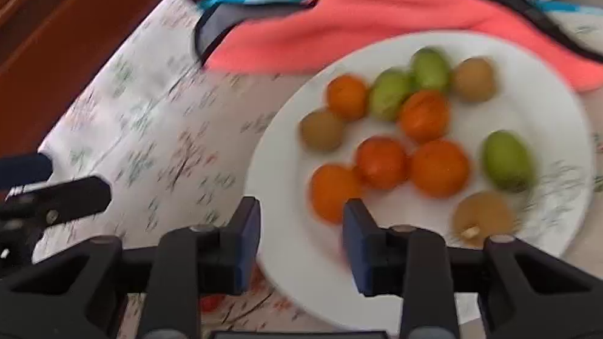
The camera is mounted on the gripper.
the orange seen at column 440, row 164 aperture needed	3.0 cm.
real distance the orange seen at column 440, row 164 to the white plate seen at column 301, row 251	8.8 cm.
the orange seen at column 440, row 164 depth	21.9 cm.
